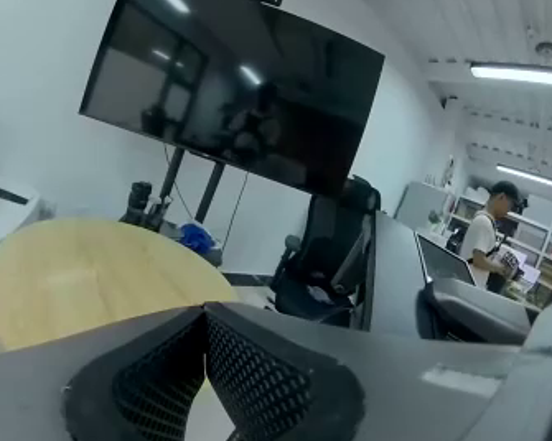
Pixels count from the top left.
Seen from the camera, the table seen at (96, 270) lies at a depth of 43 centimetres.
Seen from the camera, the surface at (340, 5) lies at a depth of 152 centimetres.
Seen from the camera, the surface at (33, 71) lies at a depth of 63 centimetres.
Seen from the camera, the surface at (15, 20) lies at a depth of 47 centimetres.
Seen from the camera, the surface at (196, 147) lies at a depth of 89 centimetres.
